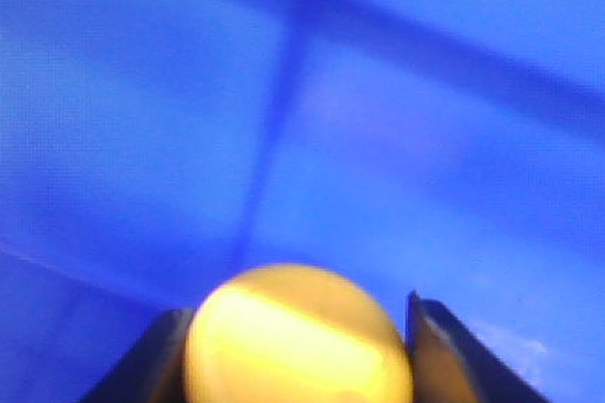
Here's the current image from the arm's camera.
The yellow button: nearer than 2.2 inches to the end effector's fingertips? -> yes
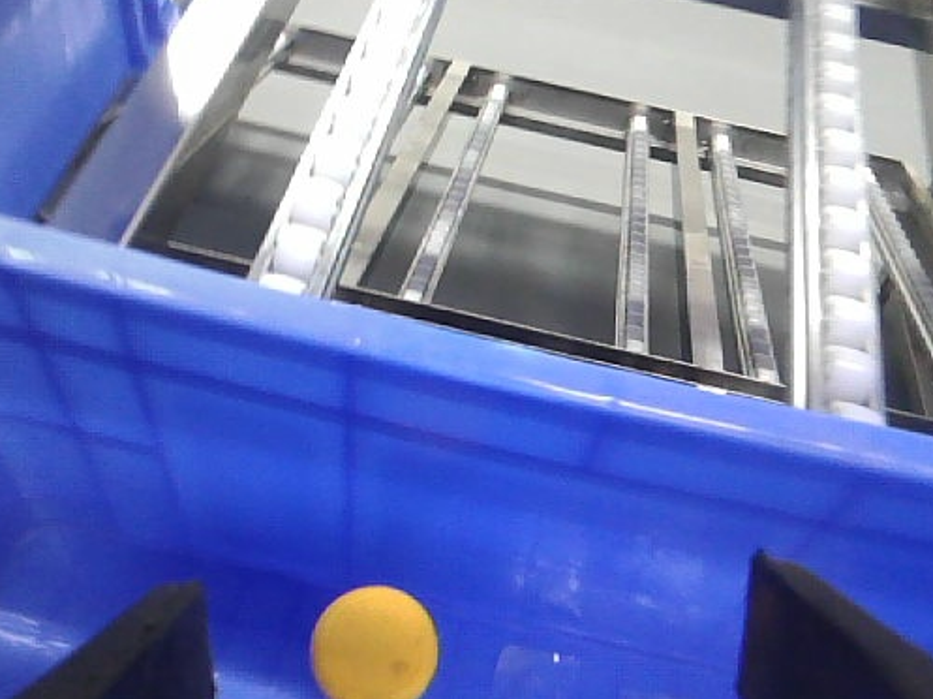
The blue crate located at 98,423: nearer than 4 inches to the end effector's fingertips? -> no
